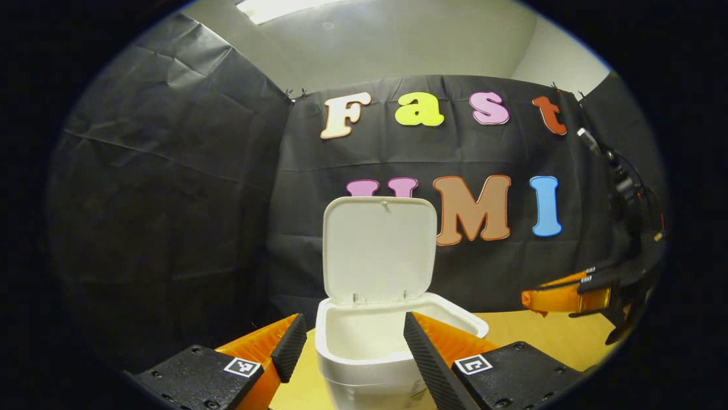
closer one? point [259, 212] / point [248, 287] Point [248, 287].
What's the camera's distance to point [517, 269]? Round it. About 25 inches.
how far away is point [224, 332] from the camera in this shot
Round it. About 20 inches.
